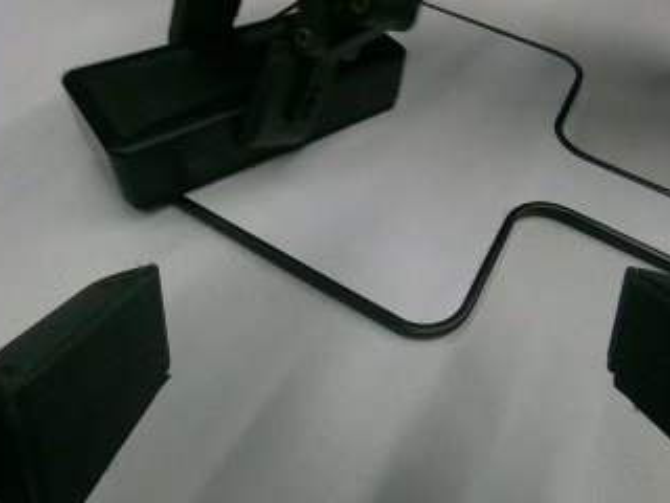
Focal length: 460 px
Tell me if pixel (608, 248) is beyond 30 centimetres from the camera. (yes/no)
No

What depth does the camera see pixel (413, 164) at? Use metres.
0.191 metres

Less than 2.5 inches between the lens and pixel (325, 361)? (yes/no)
No

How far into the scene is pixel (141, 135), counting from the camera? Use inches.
5.9 inches

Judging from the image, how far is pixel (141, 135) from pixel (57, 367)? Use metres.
0.108 metres

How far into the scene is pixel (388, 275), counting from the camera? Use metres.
0.157 metres

